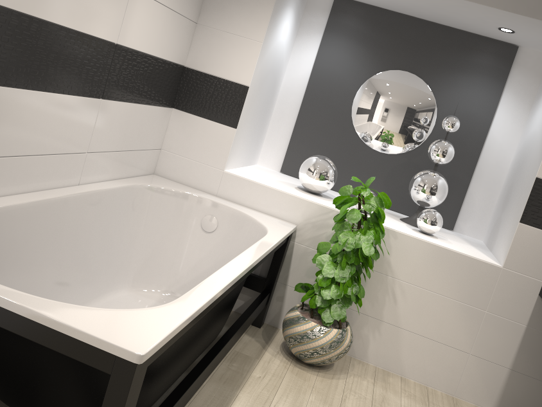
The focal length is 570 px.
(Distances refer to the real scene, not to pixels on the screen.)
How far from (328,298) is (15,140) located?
177 centimetres

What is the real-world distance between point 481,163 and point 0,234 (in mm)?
3195

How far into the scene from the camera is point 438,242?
137 inches

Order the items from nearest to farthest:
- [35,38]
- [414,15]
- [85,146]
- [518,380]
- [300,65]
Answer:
[35,38]
[85,146]
[518,380]
[414,15]
[300,65]

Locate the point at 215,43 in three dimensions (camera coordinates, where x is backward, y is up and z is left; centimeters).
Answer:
(-357, 101, 35)

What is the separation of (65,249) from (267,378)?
1.21m

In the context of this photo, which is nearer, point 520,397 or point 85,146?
point 85,146

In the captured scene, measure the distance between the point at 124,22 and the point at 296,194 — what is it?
4.84 ft

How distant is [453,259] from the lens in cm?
339

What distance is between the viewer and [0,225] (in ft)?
7.35

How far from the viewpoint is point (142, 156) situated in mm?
3499

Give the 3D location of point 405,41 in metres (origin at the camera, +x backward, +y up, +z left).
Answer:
(-4.08, 1.18, -0.98)

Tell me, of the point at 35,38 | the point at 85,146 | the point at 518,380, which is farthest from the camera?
the point at 518,380

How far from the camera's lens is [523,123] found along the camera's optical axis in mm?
3995

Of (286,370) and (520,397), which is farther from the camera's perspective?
(520,397)

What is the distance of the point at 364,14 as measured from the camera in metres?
4.13

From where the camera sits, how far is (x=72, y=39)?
7.92 feet

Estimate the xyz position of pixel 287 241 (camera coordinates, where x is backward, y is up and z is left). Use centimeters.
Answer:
(-349, -23, -10)

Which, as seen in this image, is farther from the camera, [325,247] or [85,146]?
[325,247]

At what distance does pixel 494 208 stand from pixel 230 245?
1.97 meters

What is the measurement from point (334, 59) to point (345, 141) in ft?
2.04

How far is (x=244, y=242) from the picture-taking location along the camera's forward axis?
3.40 meters

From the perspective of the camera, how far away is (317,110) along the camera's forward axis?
169 inches
